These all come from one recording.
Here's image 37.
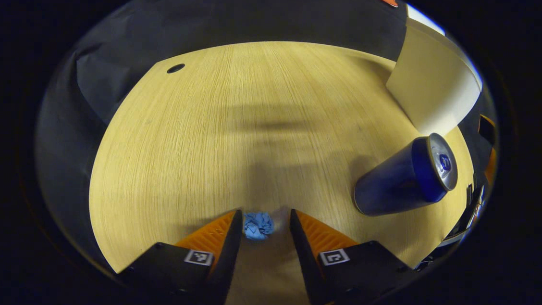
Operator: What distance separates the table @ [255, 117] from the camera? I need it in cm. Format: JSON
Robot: {"result_cm": 19.9}
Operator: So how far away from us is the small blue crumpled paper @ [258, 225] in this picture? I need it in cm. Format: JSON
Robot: {"result_cm": 12.6}
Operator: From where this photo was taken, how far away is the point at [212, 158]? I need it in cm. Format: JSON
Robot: {"result_cm": 16.7}
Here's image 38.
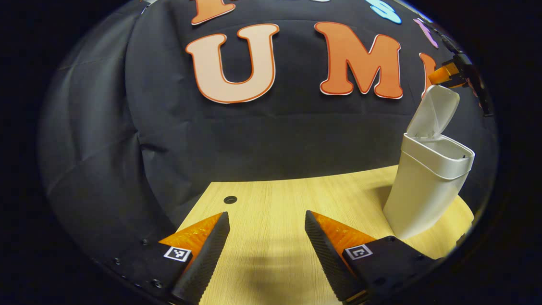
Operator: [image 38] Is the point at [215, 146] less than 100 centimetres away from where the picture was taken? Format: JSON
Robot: {"result": true}
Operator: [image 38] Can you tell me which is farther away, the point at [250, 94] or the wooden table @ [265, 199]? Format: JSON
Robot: {"result": "wooden table @ [265, 199]"}
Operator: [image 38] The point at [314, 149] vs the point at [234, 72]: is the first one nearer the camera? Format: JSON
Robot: {"result": false}
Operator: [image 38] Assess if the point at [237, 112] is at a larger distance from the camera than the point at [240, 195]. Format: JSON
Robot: {"result": false}
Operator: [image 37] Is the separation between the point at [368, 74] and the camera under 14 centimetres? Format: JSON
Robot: {"result": false}
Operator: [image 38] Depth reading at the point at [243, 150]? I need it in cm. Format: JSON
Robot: {"result_cm": 57.8}
